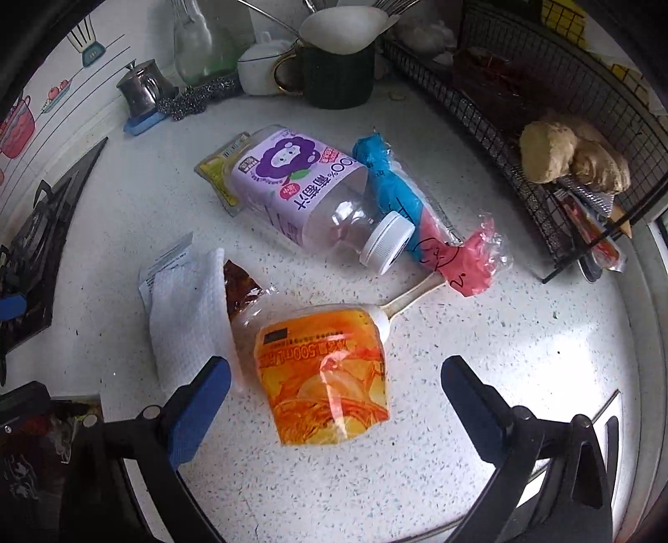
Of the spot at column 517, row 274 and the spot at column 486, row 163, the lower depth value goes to the spot at column 517, row 274.
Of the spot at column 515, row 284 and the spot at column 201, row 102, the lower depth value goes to the spot at column 515, row 284.
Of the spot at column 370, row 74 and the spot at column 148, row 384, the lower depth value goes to the spot at column 148, row 384.
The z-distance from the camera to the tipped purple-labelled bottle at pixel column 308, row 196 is 0.137 m.
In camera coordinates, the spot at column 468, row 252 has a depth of 0.137 m.
